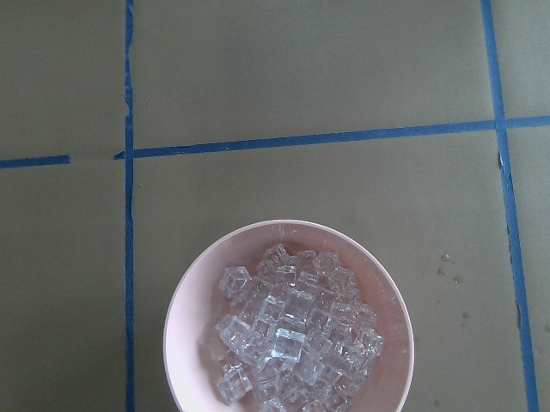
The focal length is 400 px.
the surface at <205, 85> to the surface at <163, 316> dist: 0.262 m
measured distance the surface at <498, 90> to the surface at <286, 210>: 0.258 m
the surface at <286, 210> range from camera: 0.429 m
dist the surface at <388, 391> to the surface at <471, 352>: 0.121 m
